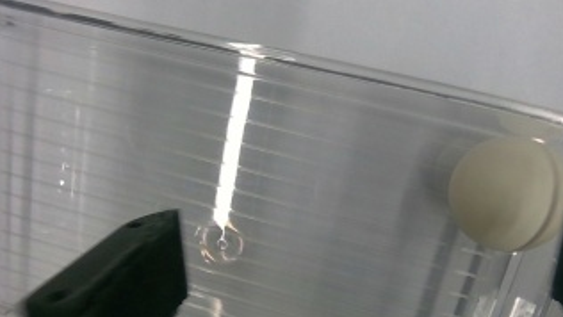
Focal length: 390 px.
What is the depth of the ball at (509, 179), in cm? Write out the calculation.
Real size ≈ 3.8 cm
Endpoints: (509, 138), (509, 251)
Size in the image = 251 − 138 = 113 px
Distance from the camera = focal length × real size ÷ size in the image = 390 × 3.8 ÷ 113 = 13.1 cm
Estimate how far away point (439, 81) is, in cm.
15.7
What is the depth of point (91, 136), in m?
0.181
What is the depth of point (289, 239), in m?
0.181
